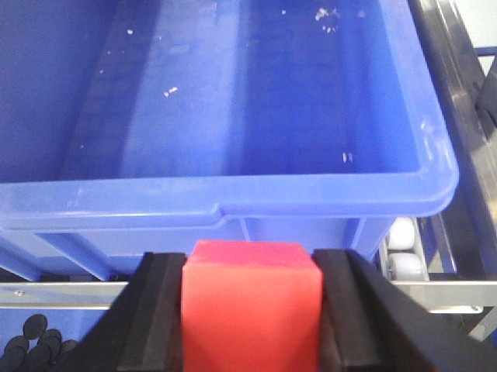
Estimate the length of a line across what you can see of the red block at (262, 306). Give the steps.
Physical size ≈ 3.4 cm
Endpoints: (181, 306), (321, 306)
Size in the image = 321 - 181 = 140 px
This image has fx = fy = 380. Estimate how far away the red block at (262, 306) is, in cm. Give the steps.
Depth = focal length * physical size / size in the image = 380 * 3.4 / 140 = 9.2 cm
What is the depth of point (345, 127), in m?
0.418
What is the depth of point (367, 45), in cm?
31.0
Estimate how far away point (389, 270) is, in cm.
34.4
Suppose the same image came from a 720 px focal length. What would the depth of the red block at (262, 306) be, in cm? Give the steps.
Depth = focal length * physical size / size in the image = 720 * 3.4 / 140 = 17.5 cm
